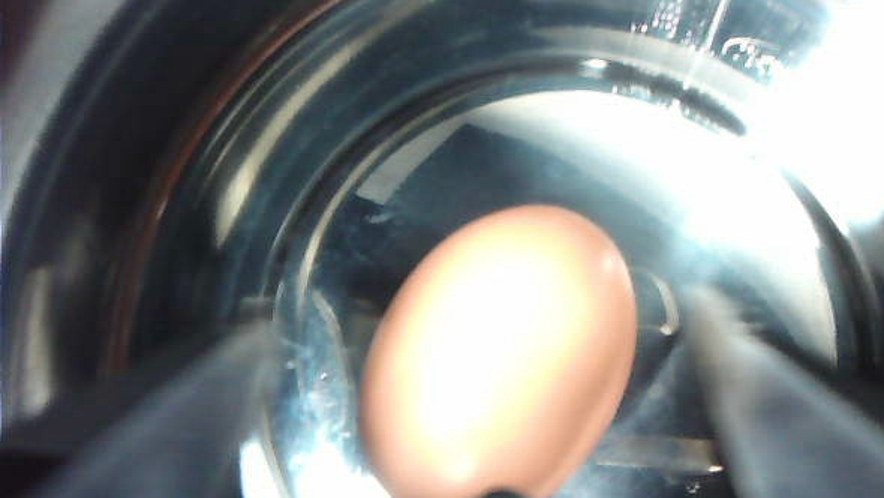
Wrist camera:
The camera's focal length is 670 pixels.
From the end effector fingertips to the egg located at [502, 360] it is 3.4 centimeters.
